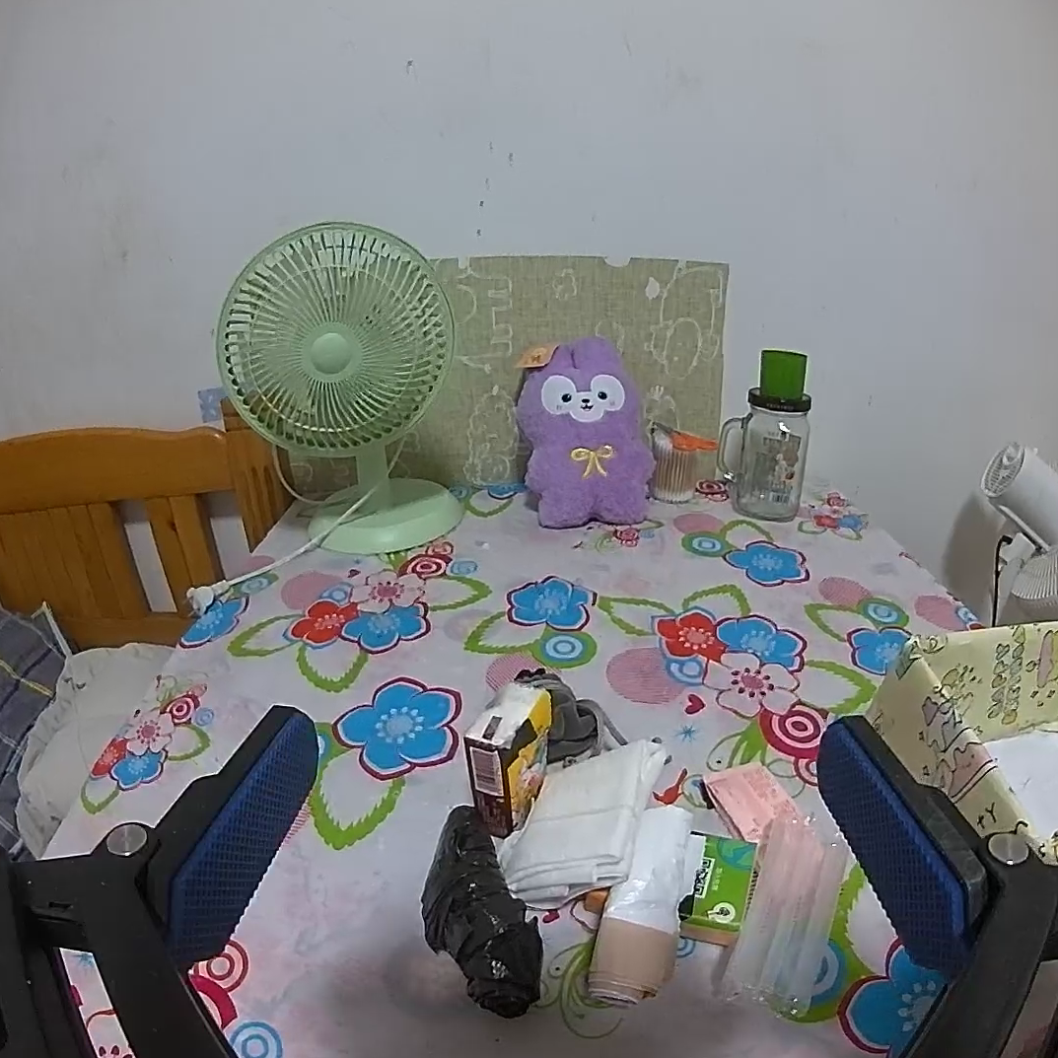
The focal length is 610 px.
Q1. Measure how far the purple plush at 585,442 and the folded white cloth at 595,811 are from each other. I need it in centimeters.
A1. approx 44 centimeters

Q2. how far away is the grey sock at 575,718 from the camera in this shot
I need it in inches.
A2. The camera is 13 inches from the grey sock at 575,718.

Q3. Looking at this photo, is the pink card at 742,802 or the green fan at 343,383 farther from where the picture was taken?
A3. Farther: the green fan

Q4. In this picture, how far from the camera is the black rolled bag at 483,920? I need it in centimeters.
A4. Depth: 20 centimeters.

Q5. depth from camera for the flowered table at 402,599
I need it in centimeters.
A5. Roughly 52 centimeters.

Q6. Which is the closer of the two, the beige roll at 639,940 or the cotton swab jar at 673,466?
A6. The beige roll is in front.

